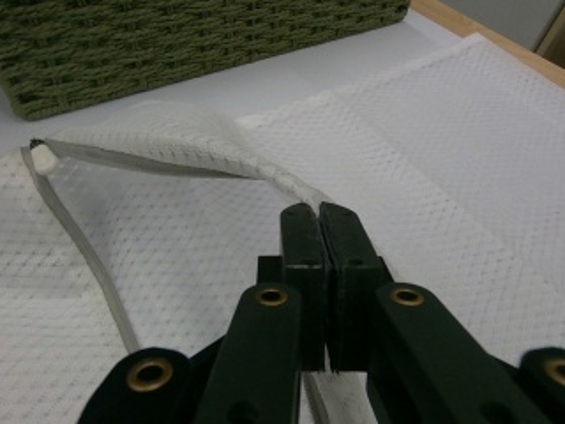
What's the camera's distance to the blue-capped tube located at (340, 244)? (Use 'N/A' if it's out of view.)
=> N/A
Locate the basket wall and estimate the distance from the camera (cm). (Use 'N/A' if it's out of view.)
=> (175, 43), 28.7 centimetres
Find the depth of the spot at pixel (228, 313).
=> ~18.8 centimetres
